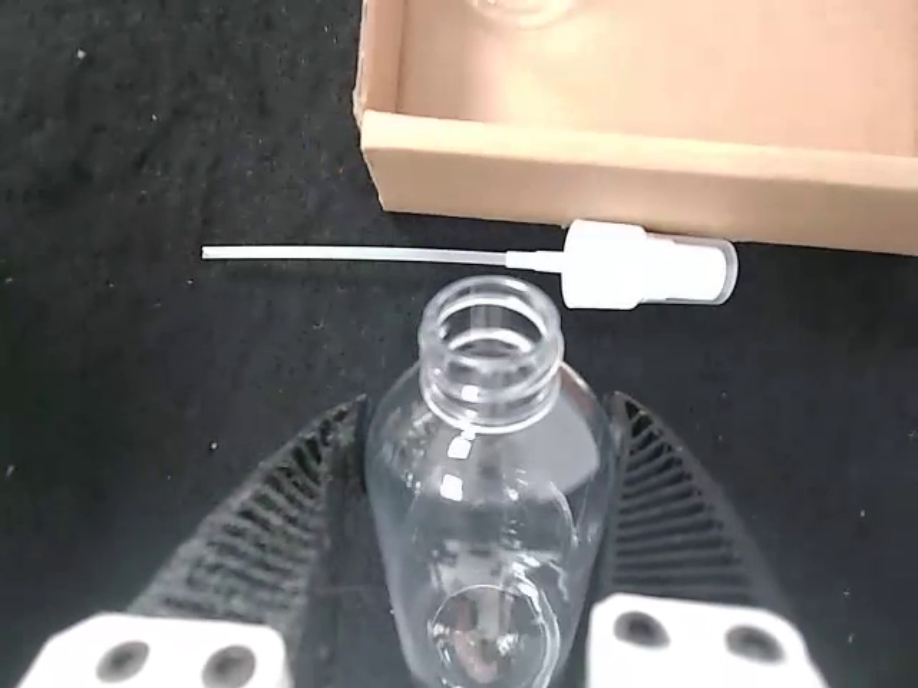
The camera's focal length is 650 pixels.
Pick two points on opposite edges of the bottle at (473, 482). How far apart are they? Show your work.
Real span ≈ 4.4 cm
Endpoints: (366, 482), (610, 482)
Span in the image = 610 − 366 = 244 px
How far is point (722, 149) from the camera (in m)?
0.124
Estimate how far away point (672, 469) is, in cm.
10.9
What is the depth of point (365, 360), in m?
0.178
